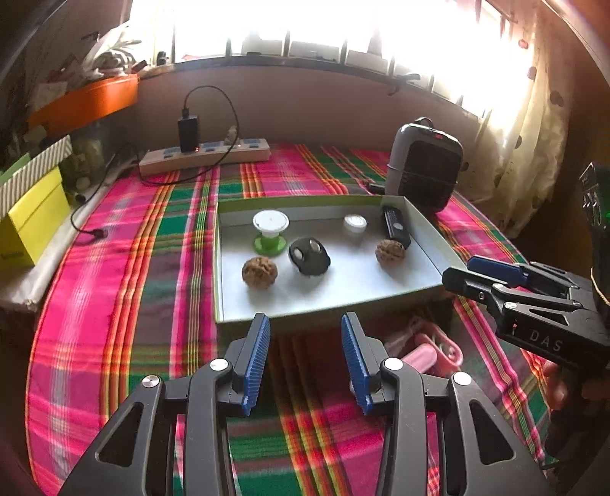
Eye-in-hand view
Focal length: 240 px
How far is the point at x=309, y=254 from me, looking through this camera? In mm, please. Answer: ~210 millimeters.
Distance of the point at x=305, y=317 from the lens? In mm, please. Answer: ~155 millimeters.
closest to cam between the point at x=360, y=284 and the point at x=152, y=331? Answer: The point at x=152, y=331.
